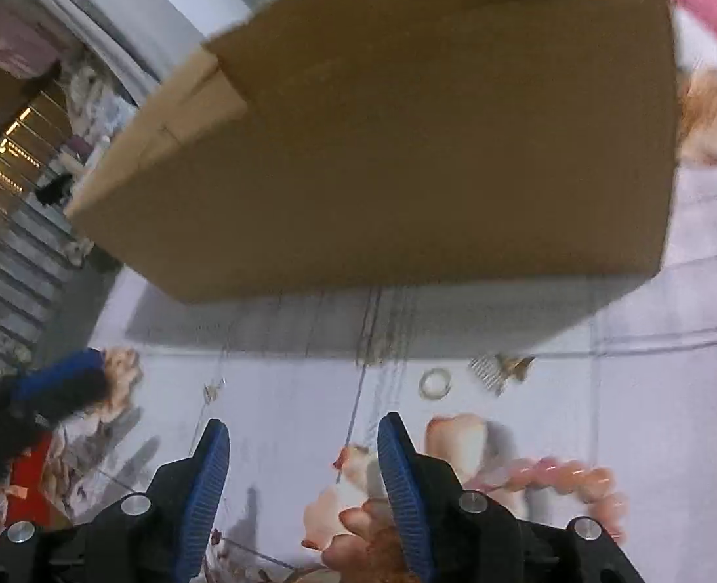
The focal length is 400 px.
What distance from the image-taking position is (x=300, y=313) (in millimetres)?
215

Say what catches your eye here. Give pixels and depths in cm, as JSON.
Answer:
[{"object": "ribbed metal shutter", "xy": [21, 296], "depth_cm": 176.1}]

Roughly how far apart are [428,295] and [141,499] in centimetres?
14.3

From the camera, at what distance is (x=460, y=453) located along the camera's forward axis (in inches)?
5.35

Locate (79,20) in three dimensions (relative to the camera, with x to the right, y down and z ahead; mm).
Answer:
(-1166, -1278, 1162)

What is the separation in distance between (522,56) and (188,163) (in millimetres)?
115

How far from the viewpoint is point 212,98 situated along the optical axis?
12.24 inches

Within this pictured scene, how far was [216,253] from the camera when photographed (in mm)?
197

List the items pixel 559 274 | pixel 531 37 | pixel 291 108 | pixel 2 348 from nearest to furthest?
1. pixel 531 37
2. pixel 291 108
3. pixel 559 274
4. pixel 2 348

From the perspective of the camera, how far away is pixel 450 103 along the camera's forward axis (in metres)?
0.095

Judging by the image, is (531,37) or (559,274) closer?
(531,37)

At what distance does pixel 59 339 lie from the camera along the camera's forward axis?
1.623 m

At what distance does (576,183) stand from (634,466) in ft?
0.302

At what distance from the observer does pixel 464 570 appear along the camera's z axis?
0.205 feet

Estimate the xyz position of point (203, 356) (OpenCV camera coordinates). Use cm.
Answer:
(-9.7, 4.0, 23.6)

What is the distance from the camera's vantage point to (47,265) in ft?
6.347

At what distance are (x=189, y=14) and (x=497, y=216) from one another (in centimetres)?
190.5

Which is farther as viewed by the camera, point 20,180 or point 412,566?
point 20,180
